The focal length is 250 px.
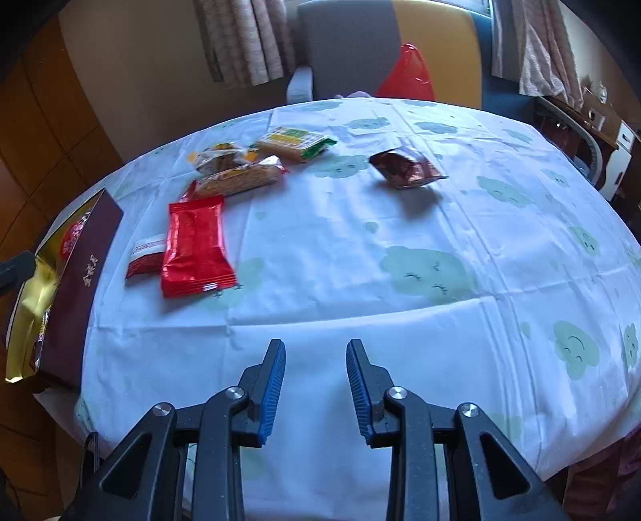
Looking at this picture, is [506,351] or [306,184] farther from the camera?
[306,184]

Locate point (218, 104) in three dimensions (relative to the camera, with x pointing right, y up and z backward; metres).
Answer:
(-0.542, 0.983, -1.048)

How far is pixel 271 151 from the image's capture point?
27.7cm

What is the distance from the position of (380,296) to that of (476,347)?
0.236 feet

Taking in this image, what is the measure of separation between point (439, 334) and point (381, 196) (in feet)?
0.435

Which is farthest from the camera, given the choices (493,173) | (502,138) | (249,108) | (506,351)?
(249,108)

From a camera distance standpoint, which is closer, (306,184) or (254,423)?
(254,423)

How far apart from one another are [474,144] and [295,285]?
312 millimetres

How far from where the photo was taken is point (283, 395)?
13.0 cm

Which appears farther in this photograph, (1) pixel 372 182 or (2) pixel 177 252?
(1) pixel 372 182

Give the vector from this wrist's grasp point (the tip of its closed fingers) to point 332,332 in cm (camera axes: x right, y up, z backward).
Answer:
(1.0, 0.4, -1.8)

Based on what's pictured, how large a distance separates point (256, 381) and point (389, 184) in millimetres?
210

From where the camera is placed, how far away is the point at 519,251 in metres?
0.155

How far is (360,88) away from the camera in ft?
2.522

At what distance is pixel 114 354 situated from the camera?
157 millimetres

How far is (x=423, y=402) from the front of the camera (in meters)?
0.066

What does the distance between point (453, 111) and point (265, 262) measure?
437 millimetres

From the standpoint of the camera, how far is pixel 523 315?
127mm

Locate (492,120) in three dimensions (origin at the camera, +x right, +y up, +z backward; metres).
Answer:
(0.337, 0.302, -0.300)

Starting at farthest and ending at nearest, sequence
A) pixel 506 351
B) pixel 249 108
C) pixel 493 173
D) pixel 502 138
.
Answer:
1. pixel 249 108
2. pixel 502 138
3. pixel 493 173
4. pixel 506 351

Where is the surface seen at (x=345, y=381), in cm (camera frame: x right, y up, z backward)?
(1.7, -5.7, -13.0)

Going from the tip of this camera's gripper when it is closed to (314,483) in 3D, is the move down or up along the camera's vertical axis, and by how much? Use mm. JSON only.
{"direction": "down", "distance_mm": 74}

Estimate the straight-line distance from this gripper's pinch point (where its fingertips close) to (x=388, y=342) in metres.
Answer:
0.043

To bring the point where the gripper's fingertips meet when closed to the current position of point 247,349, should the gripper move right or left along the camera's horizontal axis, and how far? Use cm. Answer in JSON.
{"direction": "left", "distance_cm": 4.4}

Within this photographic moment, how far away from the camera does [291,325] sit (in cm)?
15.4

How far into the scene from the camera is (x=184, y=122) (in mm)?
1115

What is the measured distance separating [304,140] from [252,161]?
6.6 cm
